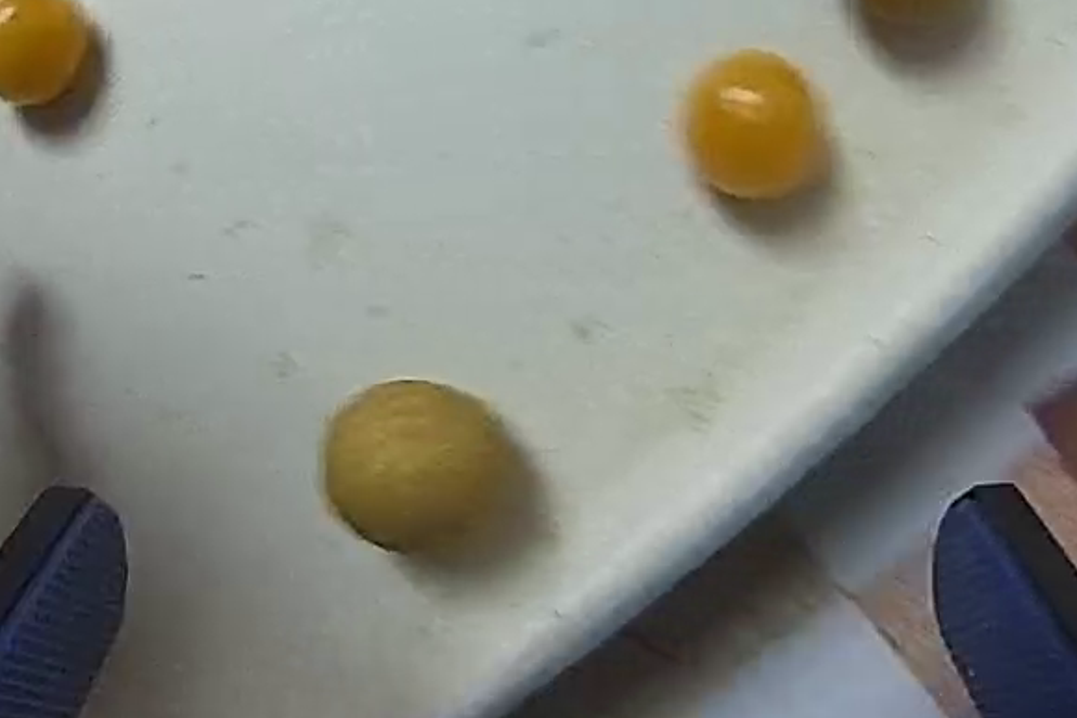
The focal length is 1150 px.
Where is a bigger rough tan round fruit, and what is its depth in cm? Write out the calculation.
Pixel: (415, 449)
Edges: (329, 423), (496, 506)
Size in pixels = √((496 − 329)² + (506 − 423)²) = 186 px
Actual size ≈ 2.8 cm
Distance from the camera = focal length × actual size / size in pixels = 1150 × 2.8 / 186 = 17.3 cm
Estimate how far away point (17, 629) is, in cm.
8.7
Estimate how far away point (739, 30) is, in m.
0.183
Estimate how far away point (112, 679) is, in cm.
18.5
